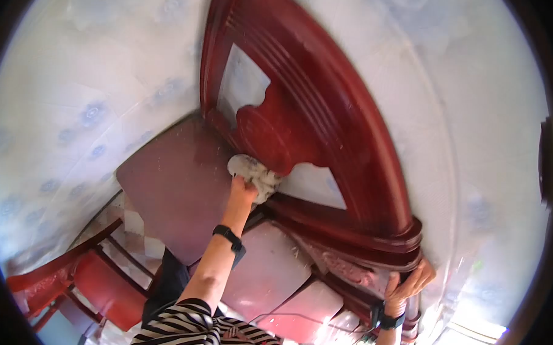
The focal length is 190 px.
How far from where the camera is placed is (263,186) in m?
0.488

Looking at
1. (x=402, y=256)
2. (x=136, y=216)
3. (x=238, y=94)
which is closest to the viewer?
(x=402, y=256)

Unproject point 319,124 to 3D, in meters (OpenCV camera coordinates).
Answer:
(0.052, -0.058, 0.216)

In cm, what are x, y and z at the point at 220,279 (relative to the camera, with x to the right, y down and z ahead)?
(-10.2, 20.3, 30.1)

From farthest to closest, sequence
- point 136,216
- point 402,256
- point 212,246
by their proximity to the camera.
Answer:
point 136,216, point 212,246, point 402,256

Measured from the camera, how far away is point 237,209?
40.2cm

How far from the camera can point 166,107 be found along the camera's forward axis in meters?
0.413

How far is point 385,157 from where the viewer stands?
0.188 metres

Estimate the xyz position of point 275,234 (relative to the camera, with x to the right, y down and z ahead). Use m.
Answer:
(-0.002, 0.238, 0.694)

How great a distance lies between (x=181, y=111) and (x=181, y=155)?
5.73 inches

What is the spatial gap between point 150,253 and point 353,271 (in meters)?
1.363

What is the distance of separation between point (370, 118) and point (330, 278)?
0.710 meters

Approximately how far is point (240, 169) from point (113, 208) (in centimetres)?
99.3

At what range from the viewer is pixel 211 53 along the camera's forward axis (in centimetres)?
24.5

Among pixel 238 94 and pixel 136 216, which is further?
pixel 136 216

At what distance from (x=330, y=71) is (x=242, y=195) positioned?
0.327 metres

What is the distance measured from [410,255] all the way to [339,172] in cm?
17.3

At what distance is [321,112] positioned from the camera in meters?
0.203

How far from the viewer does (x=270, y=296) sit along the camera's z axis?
69.4 cm

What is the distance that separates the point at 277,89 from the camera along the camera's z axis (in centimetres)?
22.7

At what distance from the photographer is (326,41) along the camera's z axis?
153 mm

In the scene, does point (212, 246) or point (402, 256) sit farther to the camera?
point (212, 246)
